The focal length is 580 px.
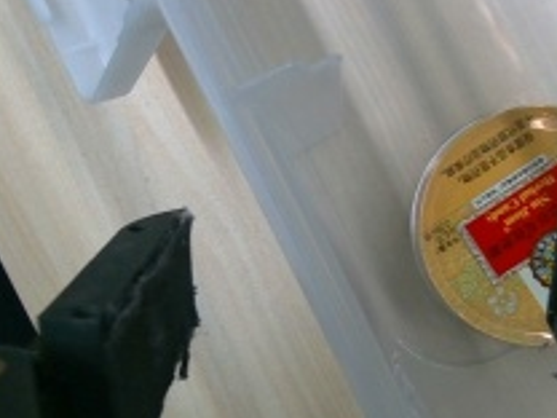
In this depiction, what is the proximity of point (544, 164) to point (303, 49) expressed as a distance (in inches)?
3.36

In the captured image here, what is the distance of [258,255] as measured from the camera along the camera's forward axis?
19.6 cm

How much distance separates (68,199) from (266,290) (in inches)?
2.93

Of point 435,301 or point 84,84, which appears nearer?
point 84,84

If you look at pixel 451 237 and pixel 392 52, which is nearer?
pixel 451 237

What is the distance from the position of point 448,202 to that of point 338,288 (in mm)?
50

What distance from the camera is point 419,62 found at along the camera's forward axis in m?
0.190

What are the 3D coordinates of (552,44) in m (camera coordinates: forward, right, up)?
(0.185, 0.090, 0.054)

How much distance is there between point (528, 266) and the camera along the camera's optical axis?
16.1 cm

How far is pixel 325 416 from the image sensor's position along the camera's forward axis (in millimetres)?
194

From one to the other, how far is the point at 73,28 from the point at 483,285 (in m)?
0.126

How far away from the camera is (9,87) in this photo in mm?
206

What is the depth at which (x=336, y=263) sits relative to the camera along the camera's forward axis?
193 millimetres

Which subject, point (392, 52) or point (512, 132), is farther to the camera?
point (392, 52)

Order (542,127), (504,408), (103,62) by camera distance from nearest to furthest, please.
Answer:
1. (103,62)
2. (542,127)
3. (504,408)

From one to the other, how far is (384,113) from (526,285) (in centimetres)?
7.1

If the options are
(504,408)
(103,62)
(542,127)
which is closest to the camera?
(103,62)

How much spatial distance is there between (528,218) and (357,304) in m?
0.062

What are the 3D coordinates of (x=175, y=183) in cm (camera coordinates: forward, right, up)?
(20.0, -3.4, 0.8)

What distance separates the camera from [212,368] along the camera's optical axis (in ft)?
0.650

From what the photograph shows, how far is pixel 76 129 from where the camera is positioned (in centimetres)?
20.3

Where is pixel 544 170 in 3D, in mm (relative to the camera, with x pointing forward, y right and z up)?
(160, 76, 11)

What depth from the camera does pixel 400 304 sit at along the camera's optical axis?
0.191 meters
